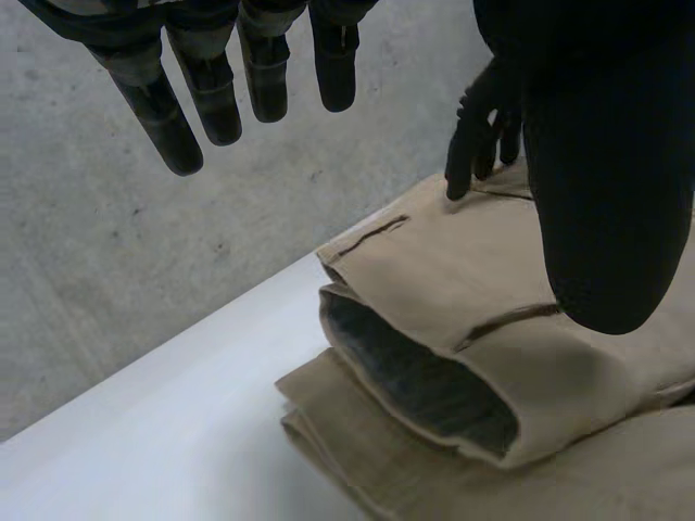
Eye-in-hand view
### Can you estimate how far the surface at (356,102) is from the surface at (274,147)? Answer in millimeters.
206 mm

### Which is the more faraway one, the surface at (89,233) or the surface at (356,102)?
the surface at (356,102)

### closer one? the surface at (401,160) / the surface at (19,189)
the surface at (19,189)

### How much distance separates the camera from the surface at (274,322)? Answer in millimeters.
481 mm

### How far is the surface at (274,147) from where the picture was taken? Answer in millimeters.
676 mm

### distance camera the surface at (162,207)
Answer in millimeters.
571 mm

